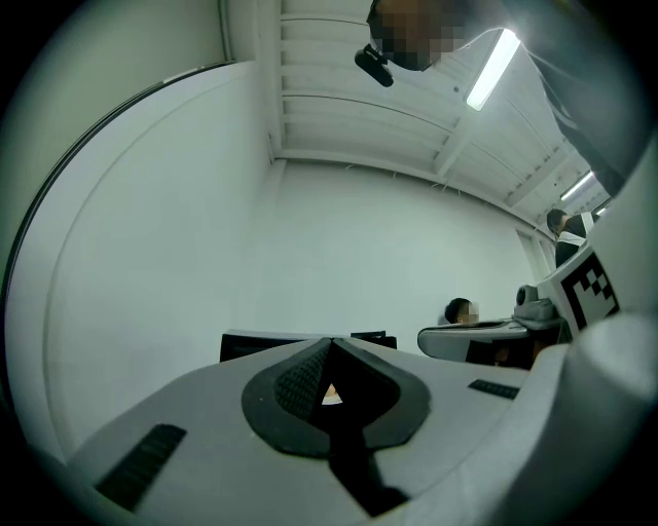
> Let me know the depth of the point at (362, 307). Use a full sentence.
The z-distance from the camera to the point at (362, 307) is 41.8 inches.
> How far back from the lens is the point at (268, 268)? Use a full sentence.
The z-distance from the camera to the point at (268, 268) is 43.7 inches.
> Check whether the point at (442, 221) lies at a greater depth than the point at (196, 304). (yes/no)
yes
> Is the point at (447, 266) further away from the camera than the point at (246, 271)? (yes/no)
yes
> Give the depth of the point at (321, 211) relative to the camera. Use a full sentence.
The range from the camera to the point at (321, 211) is 54.6 inches.
